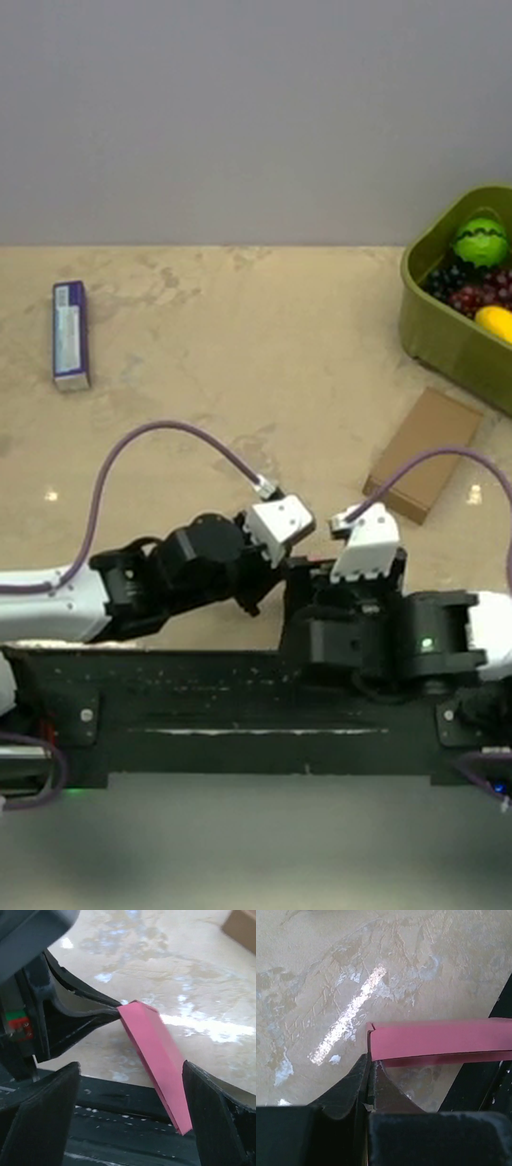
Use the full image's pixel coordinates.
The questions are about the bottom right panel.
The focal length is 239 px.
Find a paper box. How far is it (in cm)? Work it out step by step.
Pixel: (460, 1039)
Edge pixels: (469, 1019), (471, 1062)
Size in the image = sqrt((471 - 469)^2 + (1062 - 1019)^2) = 43 px
Real size: about 2.9 cm
Distance = focal length * real size / size in the image = 239 * 2.9 / 43 = 16.1 cm
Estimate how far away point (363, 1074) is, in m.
0.11
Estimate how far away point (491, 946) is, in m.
0.27
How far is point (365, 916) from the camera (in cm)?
26.1
